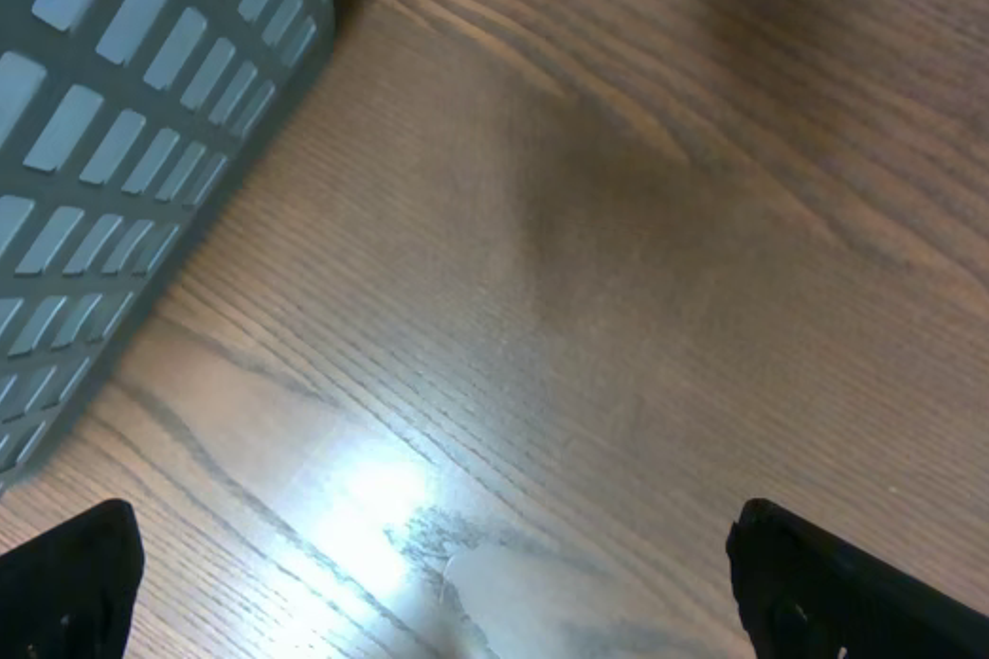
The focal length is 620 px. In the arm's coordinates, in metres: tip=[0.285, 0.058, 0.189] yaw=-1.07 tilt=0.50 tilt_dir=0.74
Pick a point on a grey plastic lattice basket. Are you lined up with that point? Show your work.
Grey plastic lattice basket: pixel (48, 108)
Spot straight below the gripper: (480, 403)
Gap right in the image ≈ -0.107 m
Gap up in the image ≈ 0.089 m
Image right, in the arm's axes = (cos(yaw), sin(yaw)) = (cos(-1.07), sin(-1.07)) = (0.480, -0.877)
Image up, in the arm's axes = (-sin(yaw), cos(yaw)) = (0.877, 0.480)
Move = gap right × image right + gap up × image up = -0.107 × (0.480, -0.877) + 0.089 × (0.877, 0.480) = (0.027, 0.137) m
Target = tip + move = (0.285, 0.058) + (0.027, 0.137) = (0.312, 0.195) m
Length of the move = √(0.027² + 0.137²) = 0.140 m
Lined up (within 0.02 m)? 0.140 ≥ 0.02, so no
